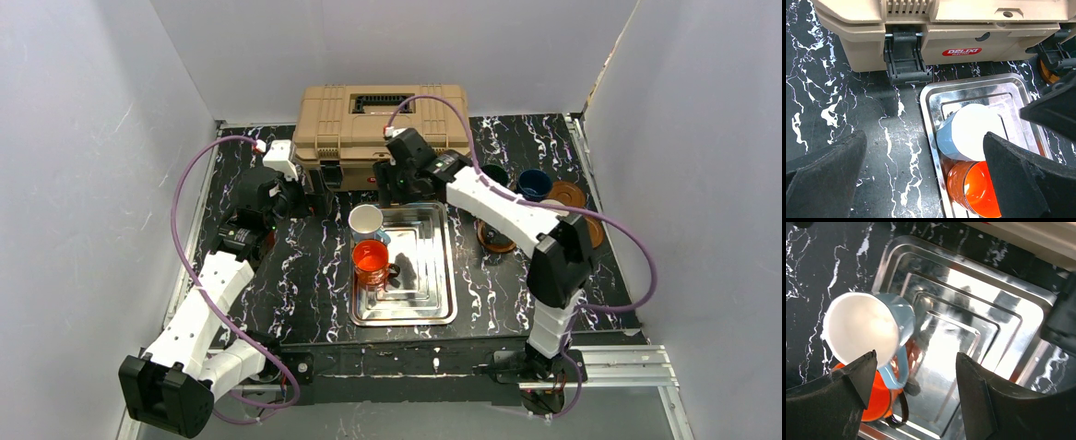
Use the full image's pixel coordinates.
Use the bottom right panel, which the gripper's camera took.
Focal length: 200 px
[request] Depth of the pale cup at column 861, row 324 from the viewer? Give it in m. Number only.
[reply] 0.194
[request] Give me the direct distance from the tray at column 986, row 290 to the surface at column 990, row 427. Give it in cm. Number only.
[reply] 22.8
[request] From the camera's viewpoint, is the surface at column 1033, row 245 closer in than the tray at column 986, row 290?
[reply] yes
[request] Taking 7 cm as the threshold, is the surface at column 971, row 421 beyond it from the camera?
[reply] yes
